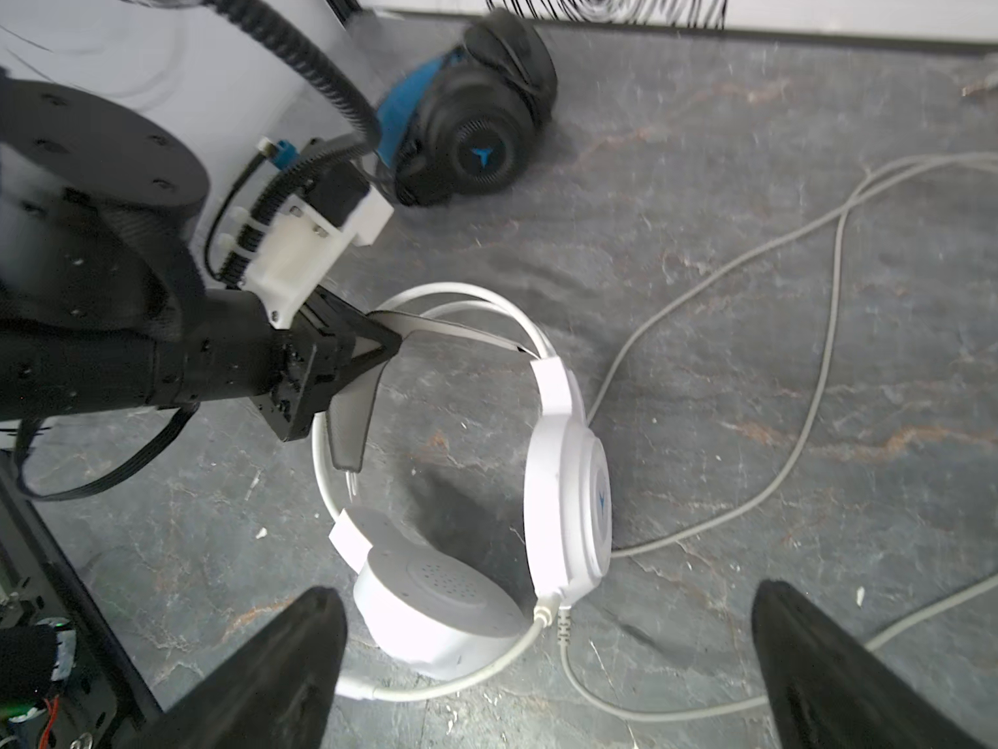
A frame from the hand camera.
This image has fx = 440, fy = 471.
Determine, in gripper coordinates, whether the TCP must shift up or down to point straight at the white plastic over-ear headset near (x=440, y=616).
You'd move down.
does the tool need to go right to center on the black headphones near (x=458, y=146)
Nope.
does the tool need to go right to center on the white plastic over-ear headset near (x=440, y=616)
Nope.
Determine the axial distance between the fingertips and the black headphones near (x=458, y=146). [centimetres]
It's 34.4 centimetres.
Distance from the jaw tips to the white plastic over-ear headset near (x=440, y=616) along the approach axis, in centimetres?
7.7 centimetres from the fingertips.
